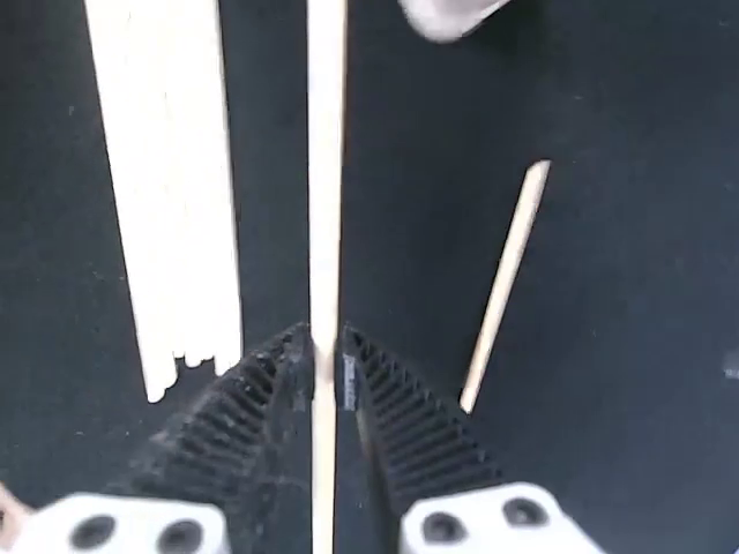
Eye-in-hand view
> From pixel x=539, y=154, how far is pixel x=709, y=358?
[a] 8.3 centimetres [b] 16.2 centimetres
[b] 16.2 centimetres
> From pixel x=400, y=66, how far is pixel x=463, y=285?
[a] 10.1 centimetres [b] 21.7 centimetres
[a] 10.1 centimetres
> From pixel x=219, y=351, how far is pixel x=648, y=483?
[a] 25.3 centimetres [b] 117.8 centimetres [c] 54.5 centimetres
[a] 25.3 centimetres
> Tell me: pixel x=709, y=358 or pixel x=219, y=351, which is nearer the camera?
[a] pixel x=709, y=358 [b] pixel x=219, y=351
[b] pixel x=219, y=351
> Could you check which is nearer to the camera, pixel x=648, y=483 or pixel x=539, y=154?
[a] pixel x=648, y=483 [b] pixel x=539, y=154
[b] pixel x=539, y=154
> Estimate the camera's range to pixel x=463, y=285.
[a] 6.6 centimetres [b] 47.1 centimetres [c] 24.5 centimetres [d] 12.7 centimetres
[c] 24.5 centimetres
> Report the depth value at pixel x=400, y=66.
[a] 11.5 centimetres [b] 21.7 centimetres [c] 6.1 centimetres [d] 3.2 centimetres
[b] 21.7 centimetres
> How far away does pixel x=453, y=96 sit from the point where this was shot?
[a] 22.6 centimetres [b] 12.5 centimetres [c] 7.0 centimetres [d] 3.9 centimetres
[a] 22.6 centimetres
